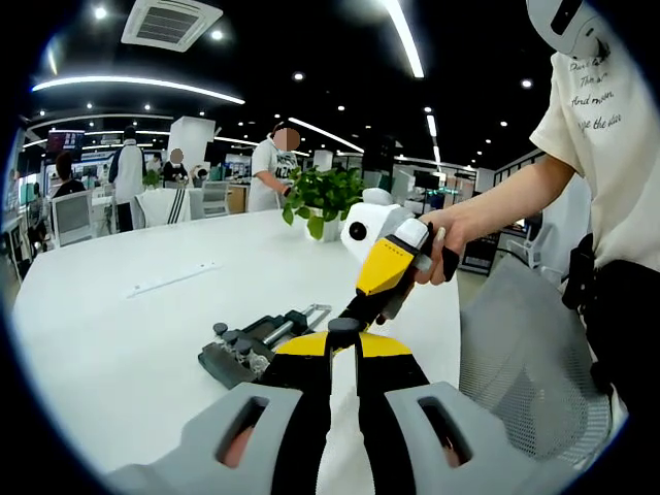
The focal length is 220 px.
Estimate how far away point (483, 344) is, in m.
0.263
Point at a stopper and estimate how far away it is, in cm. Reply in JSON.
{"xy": [342, 326], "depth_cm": 11.7}
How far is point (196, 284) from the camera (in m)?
0.414
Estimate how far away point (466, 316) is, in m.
0.378
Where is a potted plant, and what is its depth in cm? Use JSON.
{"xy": [321, 197], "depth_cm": 76.7}
